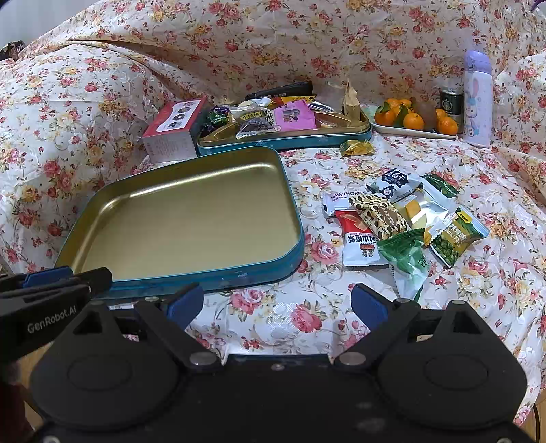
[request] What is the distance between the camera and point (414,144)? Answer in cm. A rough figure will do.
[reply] 39 centimeters or so.
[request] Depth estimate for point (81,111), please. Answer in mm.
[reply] 299 millimeters from the camera.
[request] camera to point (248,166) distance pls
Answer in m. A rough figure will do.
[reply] Roughly 0.38 meters.
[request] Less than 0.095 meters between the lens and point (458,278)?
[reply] No
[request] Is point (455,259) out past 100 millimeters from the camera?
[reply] Yes
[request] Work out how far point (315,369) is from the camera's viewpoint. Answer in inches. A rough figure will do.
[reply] The depth is 2 inches.
